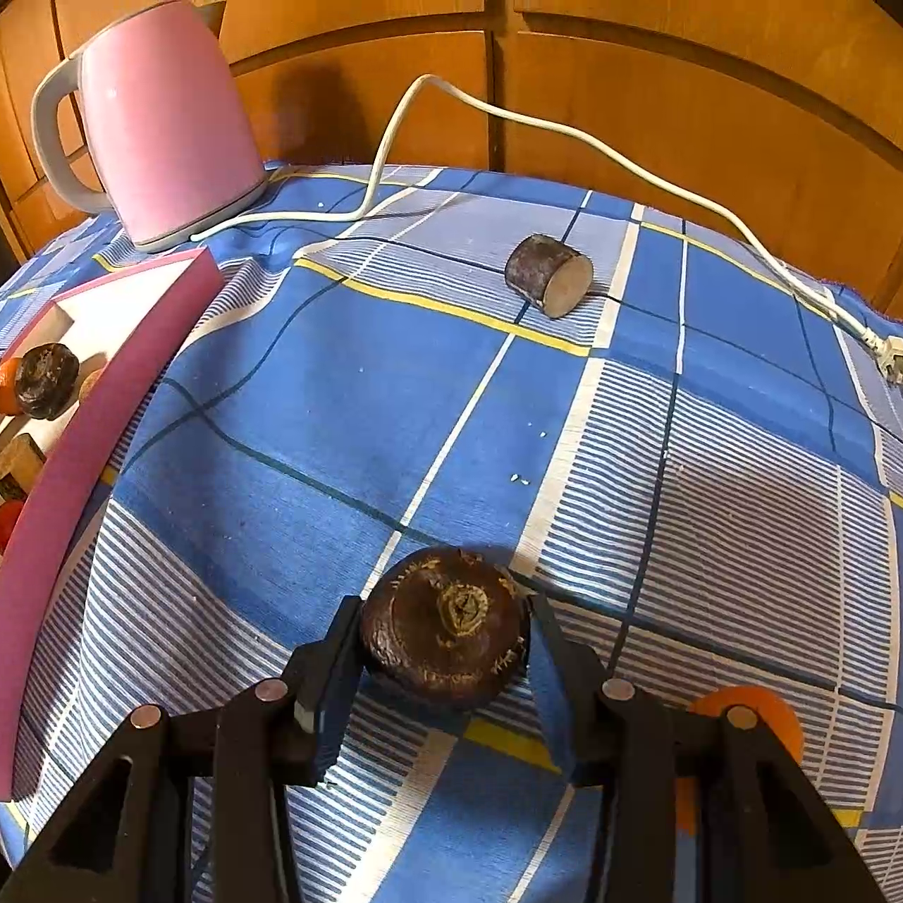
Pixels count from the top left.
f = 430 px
1. Facing the camera, which way do I nudge the orange disc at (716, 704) so it gets nearer the dark brown fruit at (445, 624), my right or left?
right
2. Which direction, right or left, must x grow across the image so that the dark brown fruit at (445, 624) gets a smaller x than the orange disc?
right
